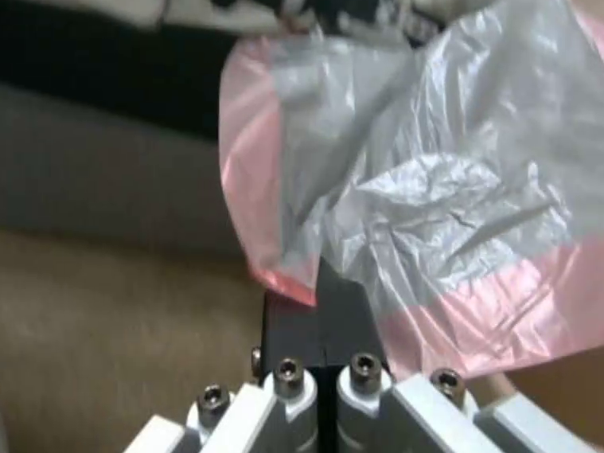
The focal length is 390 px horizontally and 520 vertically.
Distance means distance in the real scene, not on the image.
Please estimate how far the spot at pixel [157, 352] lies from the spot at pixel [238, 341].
13.1 centimetres

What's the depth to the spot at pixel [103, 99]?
58.8 centimetres

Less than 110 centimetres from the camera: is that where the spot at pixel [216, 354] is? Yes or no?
Yes

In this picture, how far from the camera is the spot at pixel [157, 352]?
60.2 centimetres

